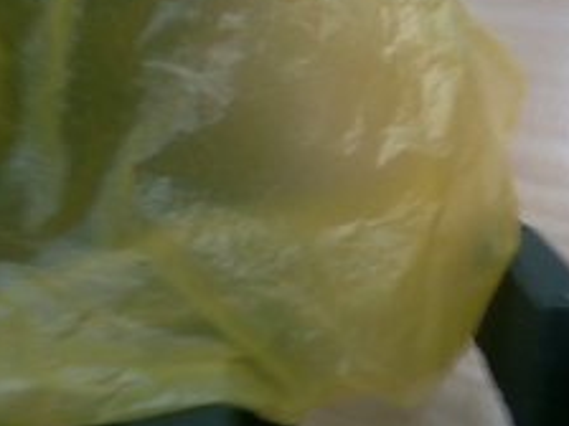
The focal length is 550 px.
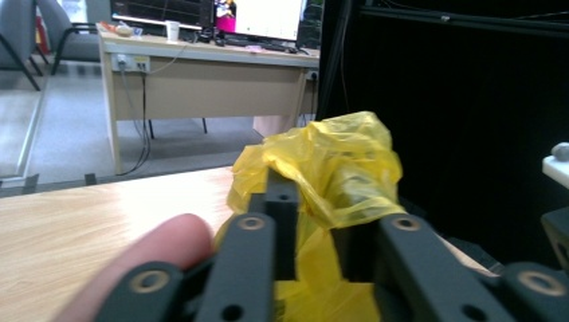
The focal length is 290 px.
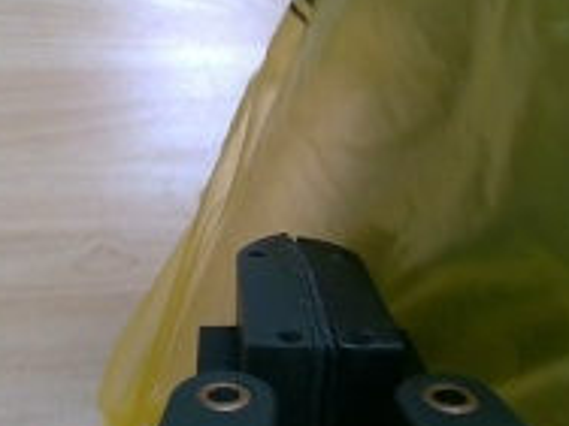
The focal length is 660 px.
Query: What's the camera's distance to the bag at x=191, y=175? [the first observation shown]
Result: about 0.072 m
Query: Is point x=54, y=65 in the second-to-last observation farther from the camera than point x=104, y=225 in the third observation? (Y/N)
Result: Y
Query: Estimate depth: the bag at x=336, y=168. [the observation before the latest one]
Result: about 0.098 m
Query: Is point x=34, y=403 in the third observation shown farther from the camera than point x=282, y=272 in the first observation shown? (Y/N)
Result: Y
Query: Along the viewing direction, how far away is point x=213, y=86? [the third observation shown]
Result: about 0.300 m
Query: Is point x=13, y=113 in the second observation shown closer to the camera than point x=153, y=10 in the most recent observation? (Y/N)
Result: N
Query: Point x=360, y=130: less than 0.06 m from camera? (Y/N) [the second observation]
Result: N
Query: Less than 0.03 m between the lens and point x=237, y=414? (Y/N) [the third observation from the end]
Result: N
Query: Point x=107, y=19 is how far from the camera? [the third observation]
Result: about 0.314 m
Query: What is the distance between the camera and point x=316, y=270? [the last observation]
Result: about 0.104 m
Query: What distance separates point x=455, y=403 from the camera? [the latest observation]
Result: about 0.074 m
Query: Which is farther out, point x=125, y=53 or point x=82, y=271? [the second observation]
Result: point x=125, y=53
